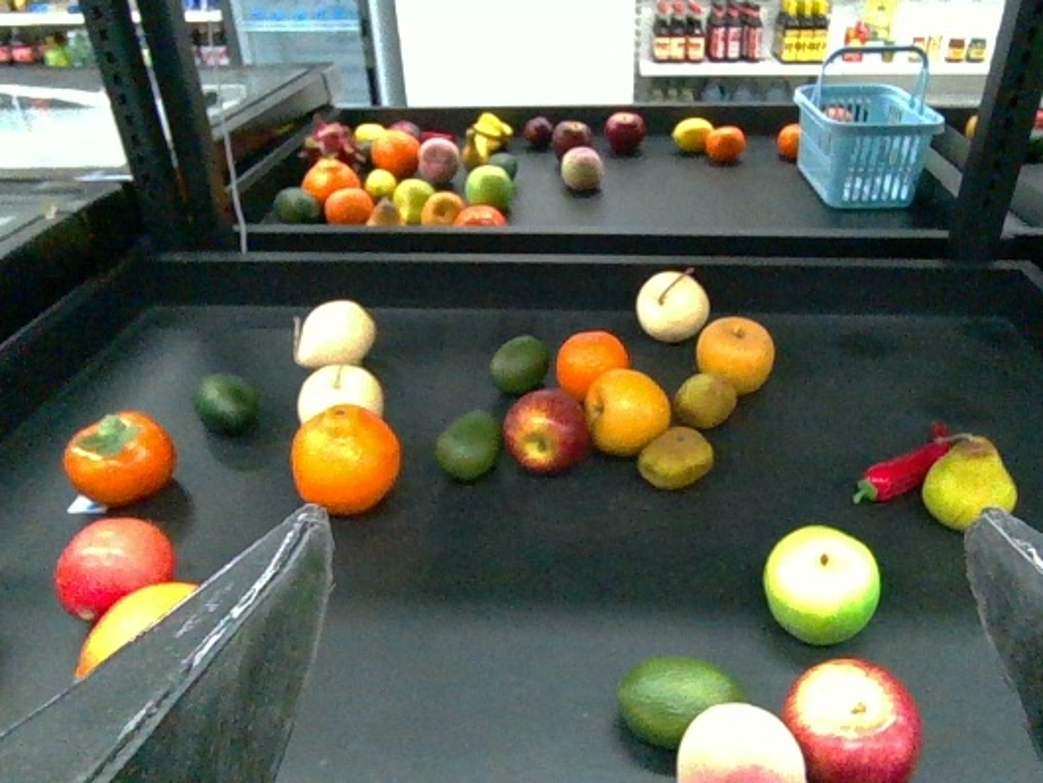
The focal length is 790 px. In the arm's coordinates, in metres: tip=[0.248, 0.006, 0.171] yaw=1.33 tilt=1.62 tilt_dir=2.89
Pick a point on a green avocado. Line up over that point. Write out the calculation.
Green avocado: pixel (677, 699)
Going straight down, the gripper lands: below the image
Error right in the image ≈ 0.046 m
Error up in the image ≈ 0.267 m
Image right, in the arm's axes = (cos(yaw), sin(yaw)) = (cos(1.33), sin(1.33)) = (0.238, 0.971)
Image up, in the arm's axes = (-sin(yaw), cos(yaw)) = (-0.971, 0.238)
Move = error right · image right + error up · image up = 0.046 · (0.238, 0.971) + 0.267 · (-0.971, 0.238) = (-0.248, 0.108) m
Goal = tip + move = (0.248, 0.006) + (-0.248, 0.108) = (0.000, 0.114) m
Length of the move = √((-0.248)² + 0.108²) = 0.270 m
Lined up to begin with (within 0.02 m)? 0.270 ≥ 0.02, so no
